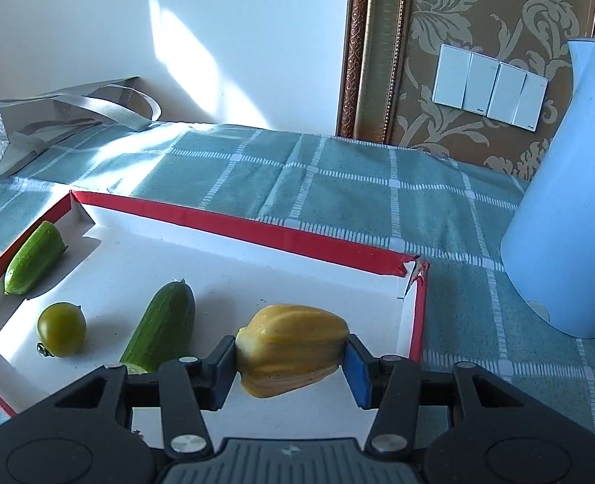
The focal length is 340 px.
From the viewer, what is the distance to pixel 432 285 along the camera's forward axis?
24.8cm

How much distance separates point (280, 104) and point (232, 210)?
35.1cm

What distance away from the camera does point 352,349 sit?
0.115 metres

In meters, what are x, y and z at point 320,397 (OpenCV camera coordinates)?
(0.013, 0.087, 0.178)

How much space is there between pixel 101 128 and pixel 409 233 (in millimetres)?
487

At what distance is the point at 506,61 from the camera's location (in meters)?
0.367

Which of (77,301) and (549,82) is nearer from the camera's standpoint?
(77,301)

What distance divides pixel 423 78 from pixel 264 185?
0.284 meters

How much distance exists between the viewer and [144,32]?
1.708 ft

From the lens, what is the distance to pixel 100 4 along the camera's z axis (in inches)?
18.89

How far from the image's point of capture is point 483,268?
26.6 cm

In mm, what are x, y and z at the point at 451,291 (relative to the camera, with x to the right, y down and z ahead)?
(120, 37, 245)

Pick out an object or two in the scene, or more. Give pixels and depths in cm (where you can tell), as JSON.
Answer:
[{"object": "blue kettle", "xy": [590, 203]}, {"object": "red-rimmed white tray", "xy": [247, 226], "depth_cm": 24.3}, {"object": "yellow ridged fruit", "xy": [292, 355], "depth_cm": 11.9}]

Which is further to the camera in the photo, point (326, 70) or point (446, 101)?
point (326, 70)

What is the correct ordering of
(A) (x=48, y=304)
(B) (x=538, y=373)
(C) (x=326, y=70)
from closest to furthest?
1. (B) (x=538, y=373)
2. (A) (x=48, y=304)
3. (C) (x=326, y=70)

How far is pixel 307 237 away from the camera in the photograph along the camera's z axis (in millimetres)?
234

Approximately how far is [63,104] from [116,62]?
16.4 cm

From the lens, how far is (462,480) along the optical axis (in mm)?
42
